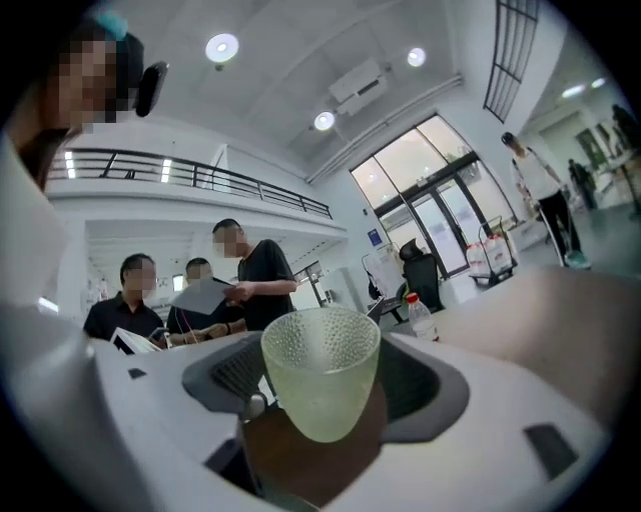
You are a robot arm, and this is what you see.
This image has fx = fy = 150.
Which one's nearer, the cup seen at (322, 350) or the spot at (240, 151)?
the cup seen at (322, 350)

